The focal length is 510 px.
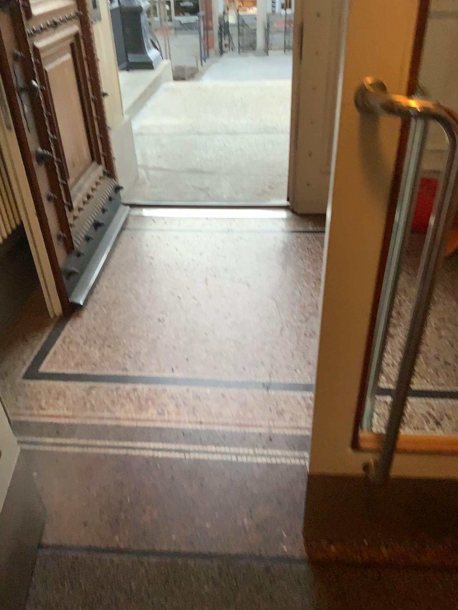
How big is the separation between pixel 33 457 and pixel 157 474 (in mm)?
439

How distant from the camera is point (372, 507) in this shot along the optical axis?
1477mm

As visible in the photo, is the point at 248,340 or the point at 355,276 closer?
the point at 355,276

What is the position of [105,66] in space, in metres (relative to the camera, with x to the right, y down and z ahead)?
(-0.84, -1.58, 3.45)

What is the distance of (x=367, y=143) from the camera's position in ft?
2.76

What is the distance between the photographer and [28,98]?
6.82ft

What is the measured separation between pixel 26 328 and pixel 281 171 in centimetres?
237

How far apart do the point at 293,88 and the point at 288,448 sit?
2288mm

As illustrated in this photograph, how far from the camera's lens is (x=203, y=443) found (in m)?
1.80

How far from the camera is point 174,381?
2.06 metres

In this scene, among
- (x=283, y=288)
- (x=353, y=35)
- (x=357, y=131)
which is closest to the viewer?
(x=353, y=35)

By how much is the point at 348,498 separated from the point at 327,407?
404mm

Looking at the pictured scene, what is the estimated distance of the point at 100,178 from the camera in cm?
298

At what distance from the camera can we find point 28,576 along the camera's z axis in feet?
4.64

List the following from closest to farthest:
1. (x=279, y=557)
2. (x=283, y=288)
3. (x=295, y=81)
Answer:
(x=279, y=557) → (x=283, y=288) → (x=295, y=81)

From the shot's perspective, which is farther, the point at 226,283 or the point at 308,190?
the point at 308,190

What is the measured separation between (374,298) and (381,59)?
1.49ft

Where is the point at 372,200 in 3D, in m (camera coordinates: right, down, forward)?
(0.26, -0.18, 0.90)

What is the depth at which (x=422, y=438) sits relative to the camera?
1.29m

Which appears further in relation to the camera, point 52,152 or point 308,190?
point 308,190

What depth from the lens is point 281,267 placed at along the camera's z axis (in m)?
2.76

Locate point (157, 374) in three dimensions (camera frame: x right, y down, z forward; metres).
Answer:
(-0.29, 0.31, 2.10)

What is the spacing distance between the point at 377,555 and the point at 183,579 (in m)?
0.55
